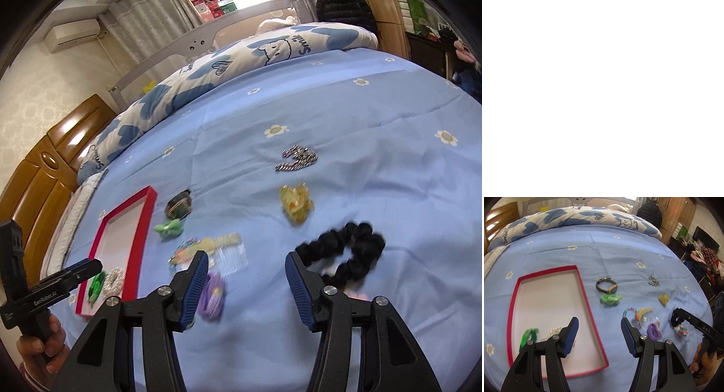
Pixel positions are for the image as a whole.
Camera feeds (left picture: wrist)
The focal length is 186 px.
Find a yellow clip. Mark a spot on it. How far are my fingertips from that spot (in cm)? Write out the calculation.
Where the fingertips would meet: at (246, 258), depth ≈ 12.9 cm
Yellow clip: at (296, 203), depth ≈ 18.9 cm
Ahead = object depth - fingertip depth = 18.9 - 12.9 = 6.0 cm
Right of the fingertips ≈ 5.3 cm
Down from the fingertips ≈ -4.0 cm
Straight-line distance = √(ahead² + right² + down²) = √(6.0² + 5.3² + (-4.0)²) = 8.9 cm
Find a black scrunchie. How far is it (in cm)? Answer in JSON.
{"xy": [346, 250], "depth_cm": 15.2}
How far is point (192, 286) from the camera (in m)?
0.08
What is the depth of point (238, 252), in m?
0.21
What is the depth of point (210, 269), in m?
0.21
